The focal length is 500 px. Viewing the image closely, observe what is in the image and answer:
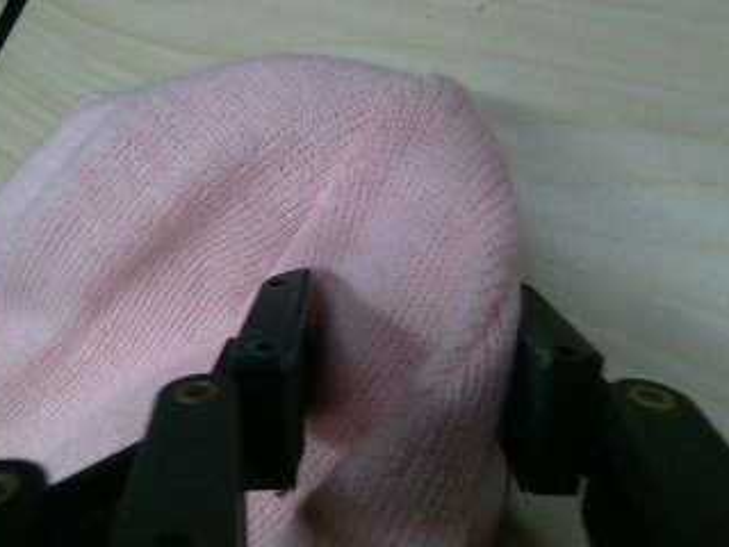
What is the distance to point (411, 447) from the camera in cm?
6.7

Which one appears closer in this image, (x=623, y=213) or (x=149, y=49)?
(x=623, y=213)

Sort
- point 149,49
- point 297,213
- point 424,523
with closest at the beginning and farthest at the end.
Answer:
point 424,523, point 297,213, point 149,49

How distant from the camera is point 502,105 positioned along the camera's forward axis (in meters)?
0.119

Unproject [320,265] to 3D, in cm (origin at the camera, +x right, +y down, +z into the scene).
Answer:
(-0.8, -0.1, 8.9)

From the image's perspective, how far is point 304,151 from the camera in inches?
3.49

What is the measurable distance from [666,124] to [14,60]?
23.7cm

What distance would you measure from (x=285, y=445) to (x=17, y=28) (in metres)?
0.231

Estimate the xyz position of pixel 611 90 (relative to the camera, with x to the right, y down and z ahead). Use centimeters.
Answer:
(5.4, -4.0, 11.1)

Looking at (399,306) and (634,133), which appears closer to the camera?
(399,306)

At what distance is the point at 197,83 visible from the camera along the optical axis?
10.3 cm

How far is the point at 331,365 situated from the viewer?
0.275 ft

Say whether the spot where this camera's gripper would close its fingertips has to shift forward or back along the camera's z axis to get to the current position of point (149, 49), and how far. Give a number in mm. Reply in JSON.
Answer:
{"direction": "forward", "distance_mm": 56}

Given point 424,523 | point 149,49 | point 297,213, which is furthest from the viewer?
point 149,49

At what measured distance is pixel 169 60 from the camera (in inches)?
6.46

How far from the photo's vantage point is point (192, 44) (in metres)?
0.161

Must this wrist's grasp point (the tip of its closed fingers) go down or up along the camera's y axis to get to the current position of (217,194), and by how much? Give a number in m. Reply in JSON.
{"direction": "up", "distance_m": 0.023}

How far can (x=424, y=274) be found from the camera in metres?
0.078

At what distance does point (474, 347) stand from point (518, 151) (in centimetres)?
6.2

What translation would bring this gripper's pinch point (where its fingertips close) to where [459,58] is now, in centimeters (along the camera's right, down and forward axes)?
(2.0, -6.3, 1.2)

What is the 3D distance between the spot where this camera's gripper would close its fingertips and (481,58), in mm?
67

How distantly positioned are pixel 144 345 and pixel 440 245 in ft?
0.227

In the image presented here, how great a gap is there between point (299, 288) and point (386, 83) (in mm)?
38

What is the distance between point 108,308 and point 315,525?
0.066m

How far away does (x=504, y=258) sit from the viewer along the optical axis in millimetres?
75

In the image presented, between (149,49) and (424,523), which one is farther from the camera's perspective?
(149,49)

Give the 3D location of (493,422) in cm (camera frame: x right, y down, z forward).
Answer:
(1.9, 2.2, 7.2)
